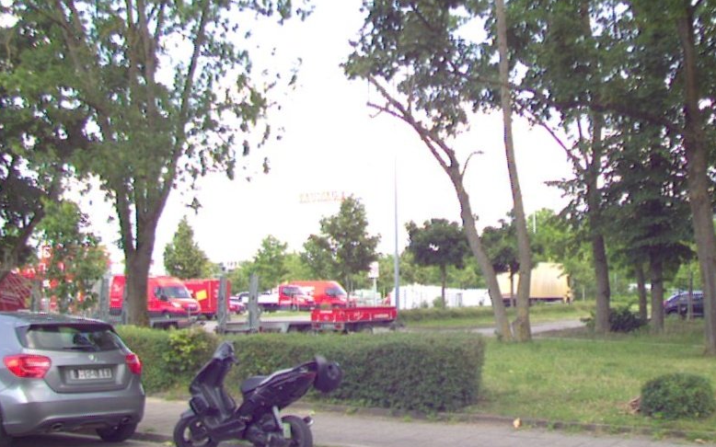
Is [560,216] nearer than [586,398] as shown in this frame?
No

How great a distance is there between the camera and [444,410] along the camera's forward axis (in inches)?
428

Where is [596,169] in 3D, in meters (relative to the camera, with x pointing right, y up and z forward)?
(7.40, 1.61, 28.35)

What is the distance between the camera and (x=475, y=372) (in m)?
10.8

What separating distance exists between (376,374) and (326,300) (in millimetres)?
63767

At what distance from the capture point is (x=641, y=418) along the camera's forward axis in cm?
972

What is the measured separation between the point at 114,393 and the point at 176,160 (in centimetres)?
1632

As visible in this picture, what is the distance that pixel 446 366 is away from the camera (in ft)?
34.9

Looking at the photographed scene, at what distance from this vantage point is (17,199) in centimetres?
2943

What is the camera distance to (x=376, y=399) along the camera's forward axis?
37.2 feet

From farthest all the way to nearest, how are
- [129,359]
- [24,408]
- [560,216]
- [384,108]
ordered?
[560,216], [384,108], [129,359], [24,408]

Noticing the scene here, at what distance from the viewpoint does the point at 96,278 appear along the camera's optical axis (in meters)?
21.1

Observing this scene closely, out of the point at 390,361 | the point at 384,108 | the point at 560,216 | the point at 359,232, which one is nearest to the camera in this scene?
the point at 390,361

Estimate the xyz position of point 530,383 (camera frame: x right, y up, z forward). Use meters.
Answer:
(2.57, -2.31, 13.47)

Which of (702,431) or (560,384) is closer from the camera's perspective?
(702,431)

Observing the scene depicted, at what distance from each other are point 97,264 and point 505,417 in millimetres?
13577

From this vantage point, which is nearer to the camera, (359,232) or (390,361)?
(390,361)

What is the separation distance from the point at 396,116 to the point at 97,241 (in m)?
8.30

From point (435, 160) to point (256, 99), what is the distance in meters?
5.45

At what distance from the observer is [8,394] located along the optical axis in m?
8.95

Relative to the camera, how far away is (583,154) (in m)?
27.3

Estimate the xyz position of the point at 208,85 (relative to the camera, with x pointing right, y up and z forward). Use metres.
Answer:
(-4.59, 4.12, 28.73)

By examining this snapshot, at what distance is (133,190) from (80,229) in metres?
1.56
